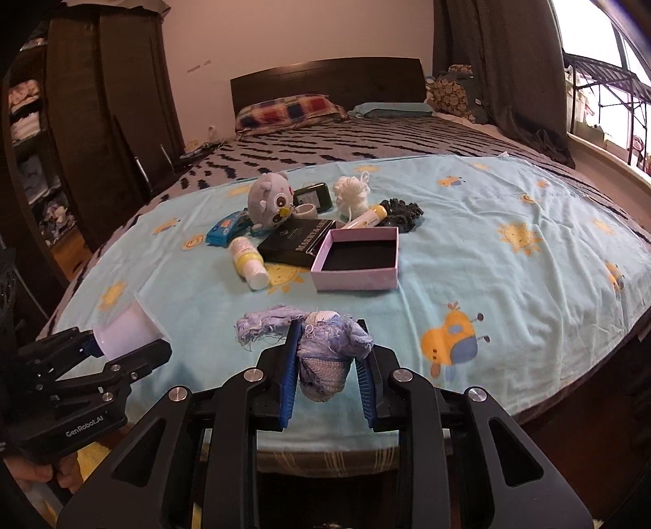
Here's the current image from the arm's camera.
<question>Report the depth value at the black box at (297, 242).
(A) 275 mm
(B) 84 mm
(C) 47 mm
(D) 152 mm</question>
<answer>A</answer>
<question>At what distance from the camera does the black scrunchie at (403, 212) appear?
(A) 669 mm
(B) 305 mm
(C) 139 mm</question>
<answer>B</answer>
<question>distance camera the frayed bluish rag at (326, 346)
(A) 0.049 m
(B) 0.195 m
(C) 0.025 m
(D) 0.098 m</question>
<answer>D</answer>
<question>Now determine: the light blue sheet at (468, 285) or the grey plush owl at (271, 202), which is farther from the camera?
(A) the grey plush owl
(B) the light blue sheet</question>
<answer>A</answer>
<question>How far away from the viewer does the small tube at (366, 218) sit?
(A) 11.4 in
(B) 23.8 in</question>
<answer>A</answer>
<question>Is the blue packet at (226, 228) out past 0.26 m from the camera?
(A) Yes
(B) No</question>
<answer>A</answer>
